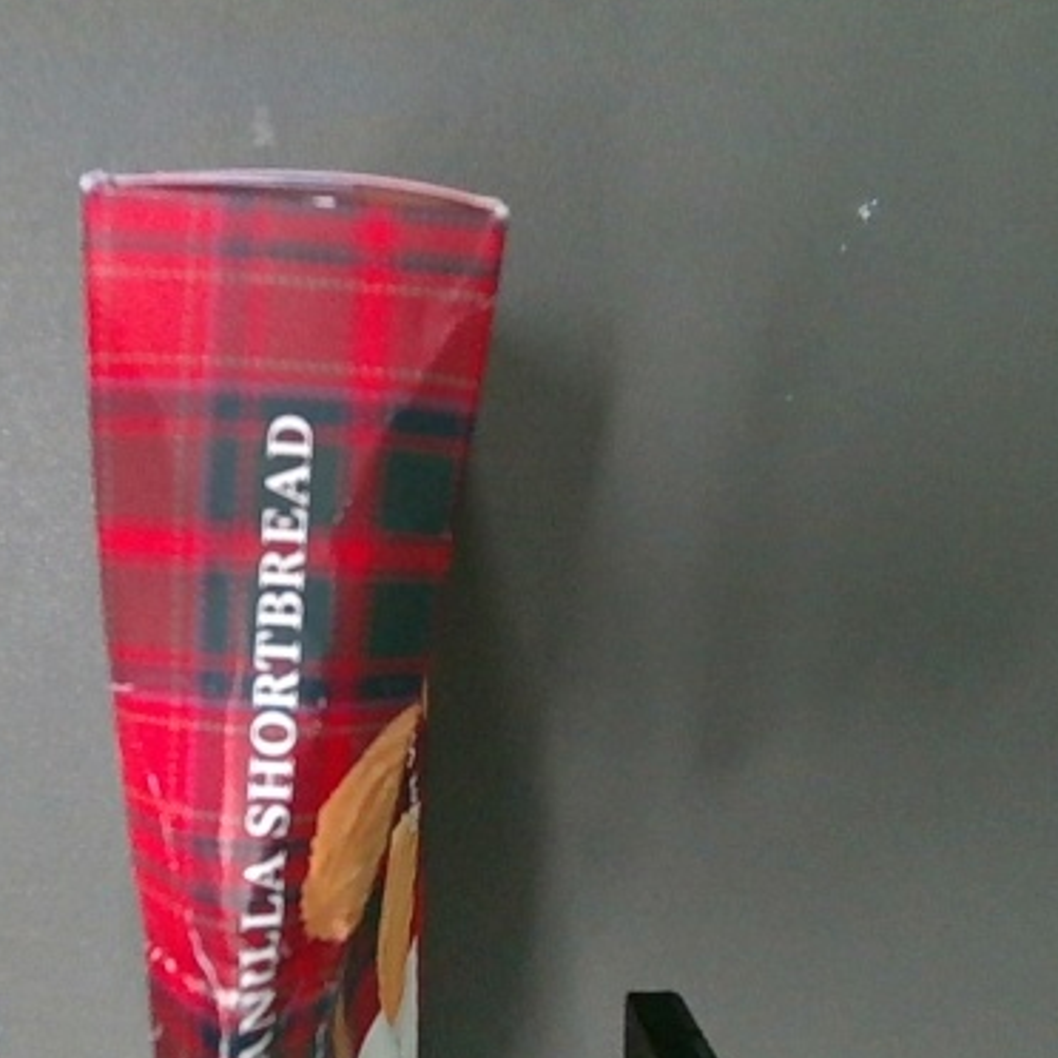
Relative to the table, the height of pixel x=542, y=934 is 0.0 cm.
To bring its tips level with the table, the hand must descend 6.5 cm.
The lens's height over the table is 21.6 cm.
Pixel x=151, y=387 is 10.6 cm above the table.
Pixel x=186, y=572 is 10.9 cm above the table.
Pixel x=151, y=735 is 10.9 cm above the table.
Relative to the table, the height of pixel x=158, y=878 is 10.9 cm.
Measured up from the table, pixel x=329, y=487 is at 10.8 cm.
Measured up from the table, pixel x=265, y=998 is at 11.5 cm.
